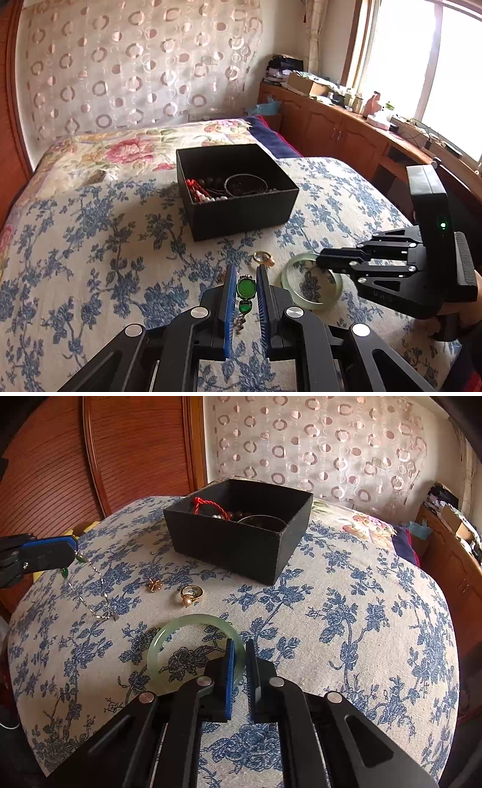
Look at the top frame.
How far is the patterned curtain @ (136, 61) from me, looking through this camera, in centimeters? 145.3
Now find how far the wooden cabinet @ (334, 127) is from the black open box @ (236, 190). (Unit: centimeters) 141.9
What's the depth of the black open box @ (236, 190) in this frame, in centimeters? 30.2
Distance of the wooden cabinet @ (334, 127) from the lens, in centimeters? 143.1
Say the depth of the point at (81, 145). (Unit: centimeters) 98.2
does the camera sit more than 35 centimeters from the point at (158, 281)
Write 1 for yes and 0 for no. 0
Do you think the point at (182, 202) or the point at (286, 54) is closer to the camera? point at (182, 202)
